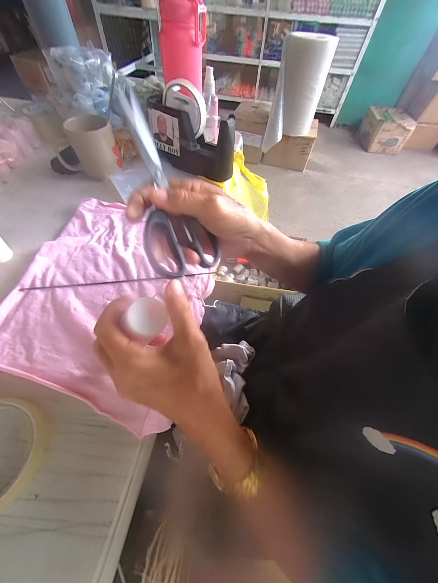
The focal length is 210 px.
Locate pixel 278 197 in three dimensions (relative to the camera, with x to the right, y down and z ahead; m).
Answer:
(0.456, -0.716, 1.639)

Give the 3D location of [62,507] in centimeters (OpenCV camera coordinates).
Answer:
(-12.7, 17.6, 17.5)

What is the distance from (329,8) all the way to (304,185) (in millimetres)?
1243

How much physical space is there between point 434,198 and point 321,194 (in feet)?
5.745

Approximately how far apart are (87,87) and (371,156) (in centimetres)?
242.0

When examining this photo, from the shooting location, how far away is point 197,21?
391 millimetres

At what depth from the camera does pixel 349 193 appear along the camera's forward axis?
1694 mm

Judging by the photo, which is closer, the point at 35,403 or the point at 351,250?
the point at 35,403

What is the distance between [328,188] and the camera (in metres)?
1.711

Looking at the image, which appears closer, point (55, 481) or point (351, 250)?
point (55, 481)

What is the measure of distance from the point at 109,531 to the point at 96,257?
11.58 inches

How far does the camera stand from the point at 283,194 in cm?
167.5

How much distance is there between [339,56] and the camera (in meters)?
1.673

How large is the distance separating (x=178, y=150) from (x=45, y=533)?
546mm

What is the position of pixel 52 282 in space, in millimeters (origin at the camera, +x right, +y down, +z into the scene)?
(-222, -12, 287)

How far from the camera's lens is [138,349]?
0.162 m

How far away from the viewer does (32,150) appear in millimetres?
483

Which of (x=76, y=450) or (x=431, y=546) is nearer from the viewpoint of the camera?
(x=431, y=546)

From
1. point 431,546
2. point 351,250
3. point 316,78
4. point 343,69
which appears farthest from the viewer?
point 343,69

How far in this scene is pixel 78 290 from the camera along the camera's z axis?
0.282 m

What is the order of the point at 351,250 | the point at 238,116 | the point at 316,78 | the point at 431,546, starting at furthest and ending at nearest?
the point at 238,116, the point at 316,78, the point at 351,250, the point at 431,546

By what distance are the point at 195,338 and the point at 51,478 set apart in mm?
177

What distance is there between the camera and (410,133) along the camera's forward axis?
194.8 centimetres
